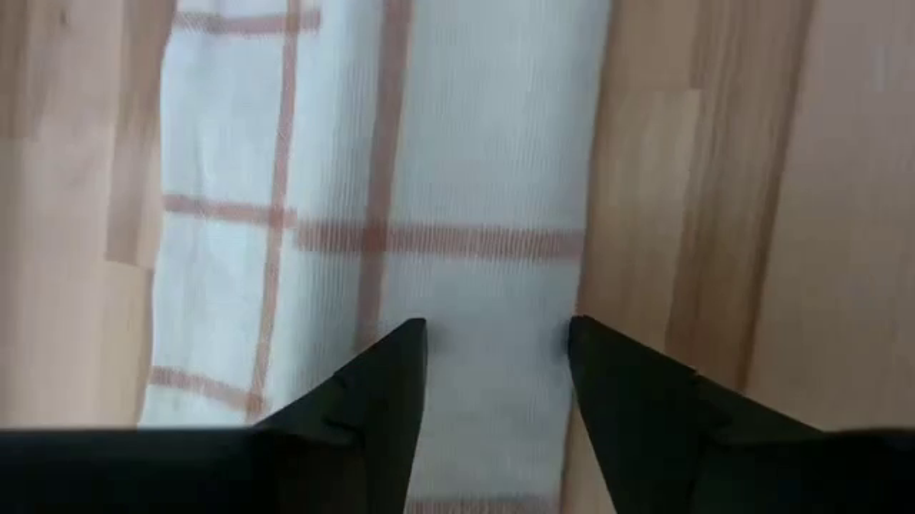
Prompt: Determine whether the gripper is lined up with the cloth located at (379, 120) to a tolerance of 3 cm.
Response: No.

Prompt: Distance the end effector must still advance to come level with the cloth in centimetres? Answer in a sentence.
Response: The along-axis distance from the fingertips to the cloth works out to 4.4 cm.

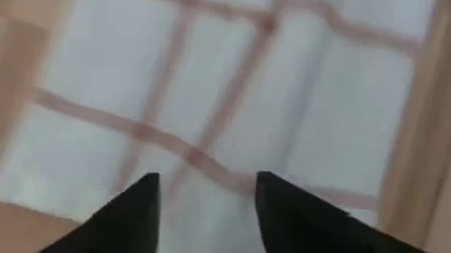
Prompt: Determine whether the gripper is lined up with the cloth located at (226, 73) to a tolerance of 3.9 cm.
Response: Yes.

Prompt: Distance the end effector must still advance to come level with the cloth in centimetres? Answer in a sentence.
Response: The along-axis distance from the fingertips to the cloth works out to 6.7 cm.

